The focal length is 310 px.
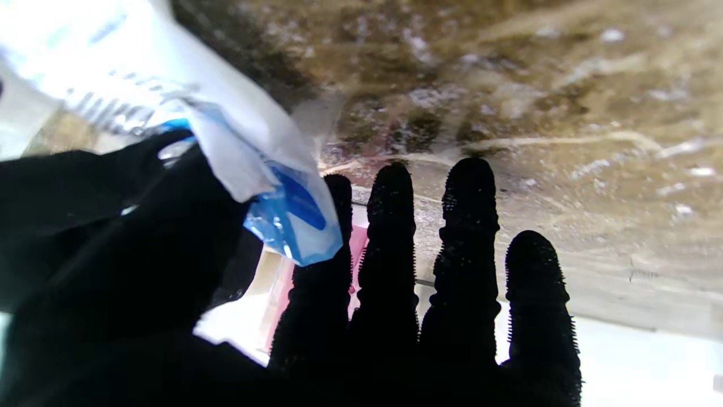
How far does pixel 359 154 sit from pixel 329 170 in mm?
31

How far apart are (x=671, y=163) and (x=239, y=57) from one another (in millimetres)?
131

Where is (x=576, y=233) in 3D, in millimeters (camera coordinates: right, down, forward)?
(104, 12, 151)

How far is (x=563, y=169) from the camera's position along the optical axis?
10.5cm

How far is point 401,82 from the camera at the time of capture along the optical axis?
0.086 meters

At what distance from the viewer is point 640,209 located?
4.52 inches

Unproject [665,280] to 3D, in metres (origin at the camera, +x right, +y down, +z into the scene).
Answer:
(0.179, 0.043, 0.182)

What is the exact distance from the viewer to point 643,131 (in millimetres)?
79

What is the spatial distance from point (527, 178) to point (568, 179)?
13mm

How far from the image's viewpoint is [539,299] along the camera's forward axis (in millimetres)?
108

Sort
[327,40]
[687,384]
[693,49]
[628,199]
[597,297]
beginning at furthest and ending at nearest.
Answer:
[687,384], [597,297], [628,199], [327,40], [693,49]

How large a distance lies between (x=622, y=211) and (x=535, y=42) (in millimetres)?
93

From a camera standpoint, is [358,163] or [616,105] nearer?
[616,105]

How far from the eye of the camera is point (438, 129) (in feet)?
0.336

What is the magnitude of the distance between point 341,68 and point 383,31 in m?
0.019

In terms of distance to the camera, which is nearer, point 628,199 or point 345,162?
point 628,199

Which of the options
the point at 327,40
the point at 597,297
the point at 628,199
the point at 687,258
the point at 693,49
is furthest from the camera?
the point at 597,297

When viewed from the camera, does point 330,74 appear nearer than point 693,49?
No

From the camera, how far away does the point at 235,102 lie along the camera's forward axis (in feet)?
0.271

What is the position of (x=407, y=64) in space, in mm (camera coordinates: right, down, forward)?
(11, -37, 80)

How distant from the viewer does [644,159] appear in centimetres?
8.9

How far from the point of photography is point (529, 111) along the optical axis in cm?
8.4

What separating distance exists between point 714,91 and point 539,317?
0.076m
